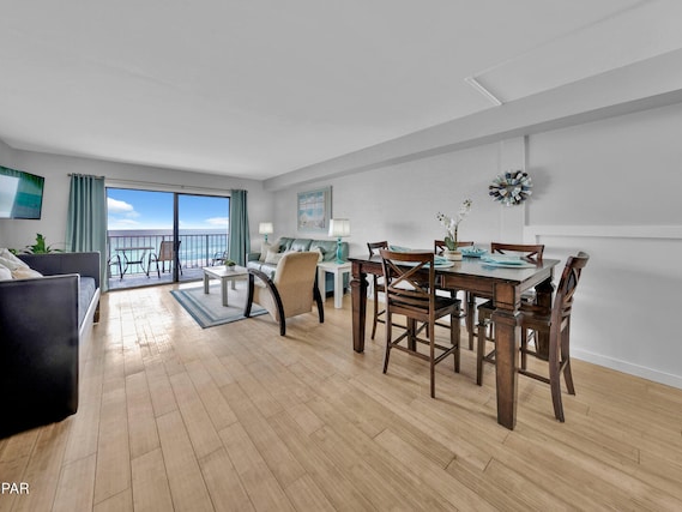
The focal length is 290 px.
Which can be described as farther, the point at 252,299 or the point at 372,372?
the point at 252,299

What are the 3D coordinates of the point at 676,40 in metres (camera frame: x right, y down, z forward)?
(2.02, -1.31, 1.87)

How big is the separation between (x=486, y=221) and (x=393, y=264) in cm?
173

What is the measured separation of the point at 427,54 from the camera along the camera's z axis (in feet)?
6.35

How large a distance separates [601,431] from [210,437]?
2192 millimetres

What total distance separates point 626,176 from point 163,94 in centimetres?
383

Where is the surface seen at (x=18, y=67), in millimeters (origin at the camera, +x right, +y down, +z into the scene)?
(-2353, -1367, 1934)

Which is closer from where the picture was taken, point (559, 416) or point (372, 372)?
point (559, 416)

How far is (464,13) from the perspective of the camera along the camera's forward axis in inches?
62.4

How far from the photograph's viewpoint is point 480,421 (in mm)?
1757

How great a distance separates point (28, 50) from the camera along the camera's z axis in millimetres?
1753

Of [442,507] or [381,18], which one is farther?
[381,18]

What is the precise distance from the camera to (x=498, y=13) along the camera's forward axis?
1595mm

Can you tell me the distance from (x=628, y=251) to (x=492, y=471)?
2123mm

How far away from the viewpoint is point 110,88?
2.23m

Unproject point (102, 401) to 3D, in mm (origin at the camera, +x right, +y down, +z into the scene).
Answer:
(-1584, 958, 1791)

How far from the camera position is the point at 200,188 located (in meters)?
5.67

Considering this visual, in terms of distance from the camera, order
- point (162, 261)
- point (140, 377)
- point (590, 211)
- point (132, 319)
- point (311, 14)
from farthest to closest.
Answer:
1. point (162, 261)
2. point (132, 319)
3. point (590, 211)
4. point (140, 377)
5. point (311, 14)

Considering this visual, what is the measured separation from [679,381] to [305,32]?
11.4 feet

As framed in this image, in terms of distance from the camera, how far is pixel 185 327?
10.2ft

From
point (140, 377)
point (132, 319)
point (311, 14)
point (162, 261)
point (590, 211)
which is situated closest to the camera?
point (311, 14)

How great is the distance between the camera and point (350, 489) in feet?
4.15

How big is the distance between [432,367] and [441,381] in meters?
0.33
